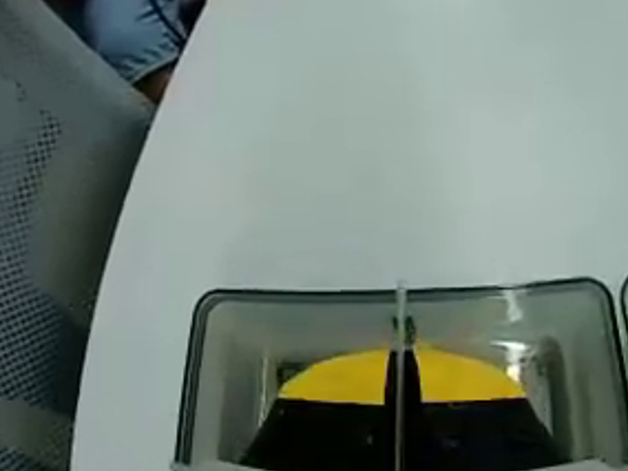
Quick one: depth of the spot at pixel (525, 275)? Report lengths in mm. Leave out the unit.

161

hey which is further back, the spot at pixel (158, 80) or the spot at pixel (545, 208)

spot at pixel (158, 80)

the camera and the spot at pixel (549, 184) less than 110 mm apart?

no

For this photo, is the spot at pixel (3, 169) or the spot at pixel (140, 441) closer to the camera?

spot at pixel (140, 441)

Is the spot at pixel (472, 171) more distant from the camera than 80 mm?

yes

